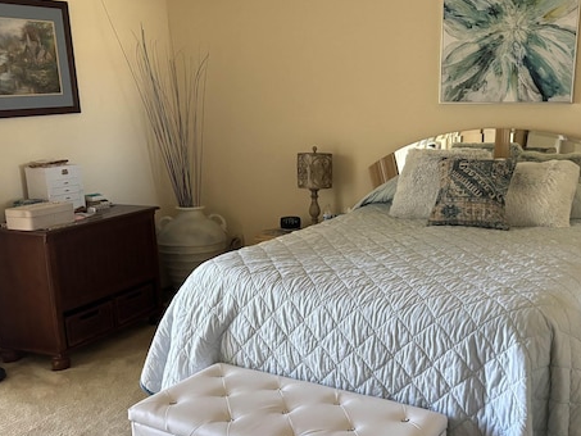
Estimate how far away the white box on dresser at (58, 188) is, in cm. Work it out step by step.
Opposite edges: (25, 185), (83, 185)
True span ≈ 31.3 cm
Span in pixels = 83 - 25 = 58 px
Focal length ≈ 670 px
Distance = focal length × true span / span in pixels = 670 × 31.3 / 58 = 361.6 cm
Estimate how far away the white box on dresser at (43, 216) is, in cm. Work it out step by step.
Opposite edges: (5, 220), (74, 211)
True span ≈ 35.1 cm
Span in pixels = √((74 - 5)² + (220 - 211)²) = 70 px
Distance = focal length × true span / span in pixels = 670 × 35.1 / 70 = 336.0 cm
